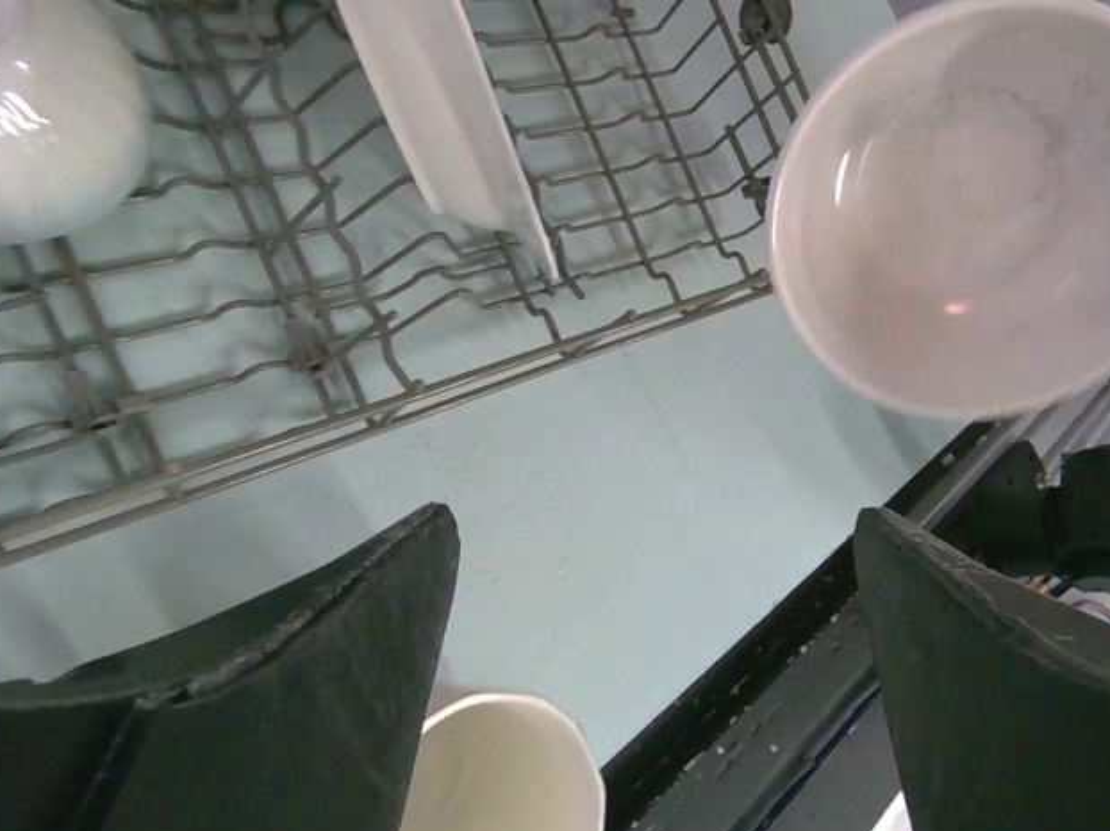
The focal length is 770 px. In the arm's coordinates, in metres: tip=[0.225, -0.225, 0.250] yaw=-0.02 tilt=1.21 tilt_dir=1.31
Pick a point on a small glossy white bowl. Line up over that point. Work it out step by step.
Small glossy white bowl: at (25, 107)
Going straight down, the gripper lands at: (377, 586)
Error right in the picture ≈ -0.142 m
Error up in the picture ≈ 0.149 m
Picture right, in the arm's axes = (cos(yaw), sin(yaw)) = (cos(-0.02), sin(-0.02)) = (1.000, -0.020)
Picture up, in the arm's axes = (-sin(yaw), cos(yaw)) = (0.020, 1.000)
Move = error right × picture right + error up × picture up = -0.142 × (1.000, -0.020) + 0.149 × (0.020, 1.000) = (-0.139, 0.152) m
New position = tip + move = (0.225, -0.225) + (-0.139, 0.152) = (0.086, -0.073) m
Distance to move = √((-0.139)² + 0.152²) = 0.206 m
Already lined up (within 0.02 m)? 0.206 ≥ 0.02, so no
